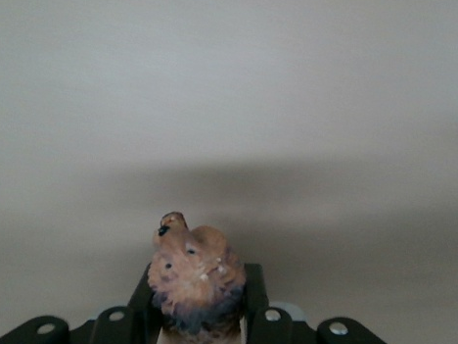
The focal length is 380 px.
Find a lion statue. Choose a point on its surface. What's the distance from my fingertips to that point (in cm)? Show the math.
Where the fingertips would meet: at (203, 286), depth ≈ 16.4 cm
Lion statue: at (196, 279), depth ≈ 12.9 cm
Ahead = object depth - fingertip depth = 12.9 - 16.4 = -3.5 cm
Right of the fingertips ≈ 0.0 cm
Down from the fingertips ≈ -1.6 cm
Distance = sqrt(ahead^2 + right^2 + down^2) = sqrt((-3.5)^2 + 0.0^2 + (-1.6)^2) = 3.8 cm
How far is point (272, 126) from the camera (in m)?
0.283
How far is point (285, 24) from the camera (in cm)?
27.9
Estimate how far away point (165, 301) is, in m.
0.129
